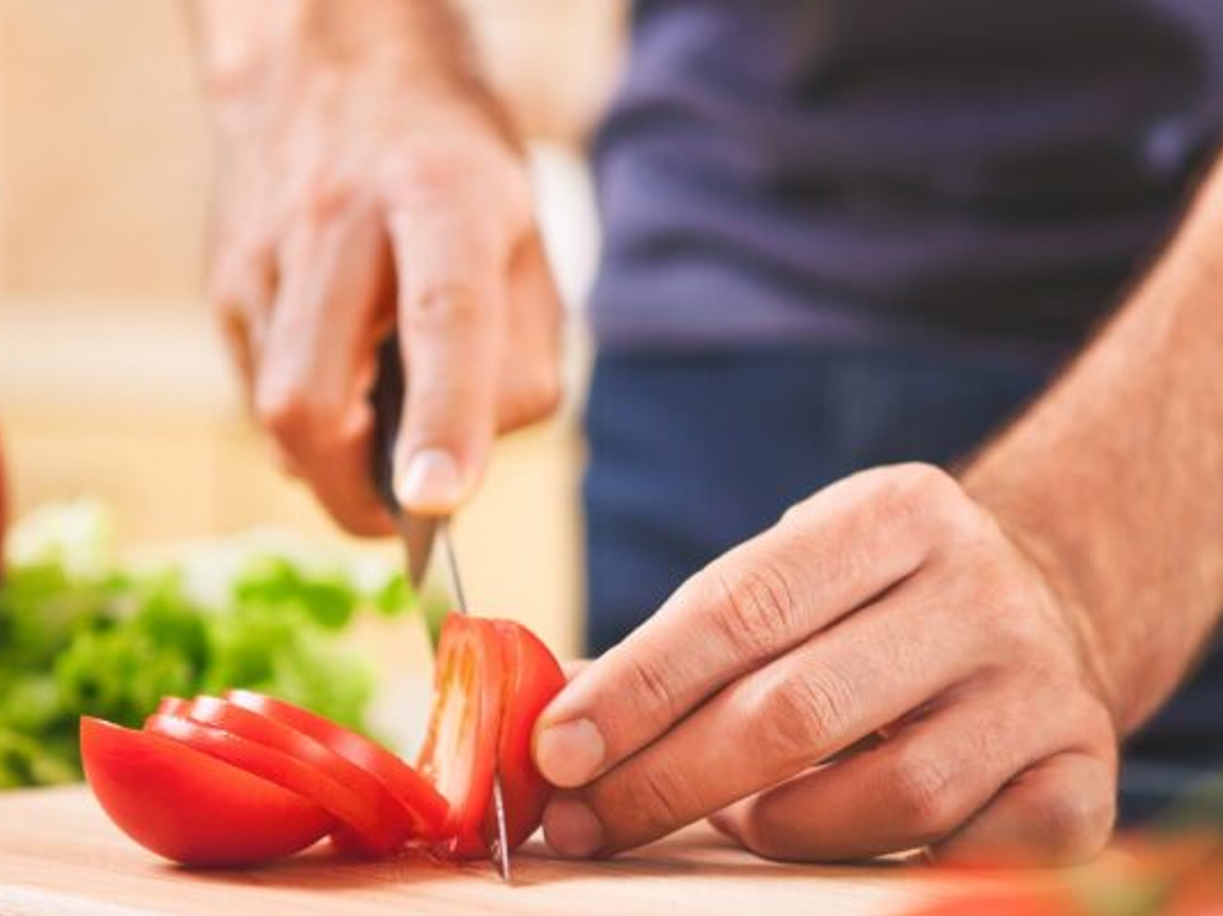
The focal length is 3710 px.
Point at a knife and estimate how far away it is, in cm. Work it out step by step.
Location: (425, 549)
Endpoints: (384, 338), (508, 880)
Apparent size = √((508 - 384)² + (880 - 338)²) = 556 px
Real size ≈ 13.6 cm
Distance from the camera = focal length · real size / apparent size = 3710 · 13.6 / 556 = 90.7 cm
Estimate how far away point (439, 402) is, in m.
0.895
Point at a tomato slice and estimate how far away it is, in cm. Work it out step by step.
Location: (292, 770)
Endpoints: (154, 715), (407, 832)
Apparent size = √((407 - 154)² + (832 - 715)²) = 279 px
Real size ≈ 6.0 cm
Distance from the camera = focal length · real size / apparent size = 3710 · 6.0 / 279 = 79.8 cm
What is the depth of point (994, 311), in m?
1.102
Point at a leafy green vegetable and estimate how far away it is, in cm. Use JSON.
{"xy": [47, 669], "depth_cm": 101.2}
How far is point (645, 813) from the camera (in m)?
0.793
